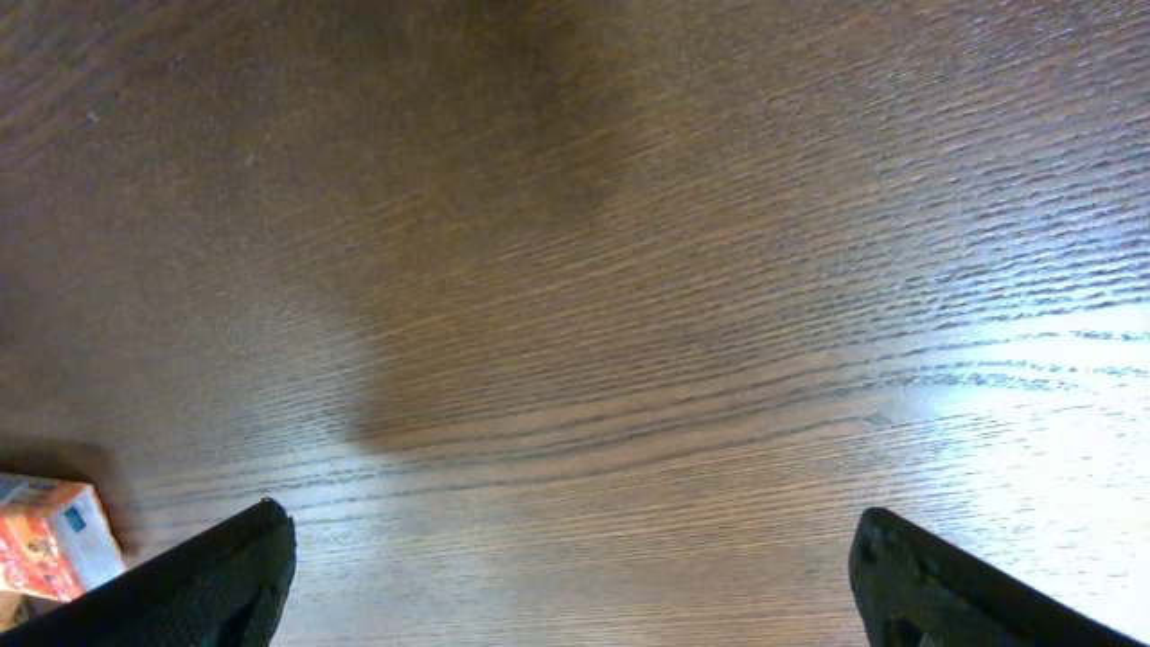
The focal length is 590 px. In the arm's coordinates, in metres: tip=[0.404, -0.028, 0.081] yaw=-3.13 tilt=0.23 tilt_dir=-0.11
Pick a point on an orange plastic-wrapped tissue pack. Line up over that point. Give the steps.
Orange plastic-wrapped tissue pack: at (61, 556)
Where the gripper would land: (638, 326)
Offset right in the image: about -0.248 m
Offset up in the image: about -0.129 m
Image right, in the arm's axes = (cos(yaw), sin(yaw)) = (cos(-3.13), sin(-3.13)) = (-1.000, -0.012)
Image up, in the arm's axes = (-sin(yaw), cos(yaw)) = (0.012, -1.000)
Move = offset right * image right + offset up * image up = -0.248 * (-1.000, -0.012) + (-0.129) * (0.012, -1.000) = (0.246, 0.132) m
New position = tip + move = (0.404, -0.028) + (0.246, 0.132) = (0.650, 0.104) m
Length of the move = sqrt(0.246^2 + 0.132^2) = 0.279 m
Already lined up (within 0.02 m)? 0.279 >= 0.02, so no
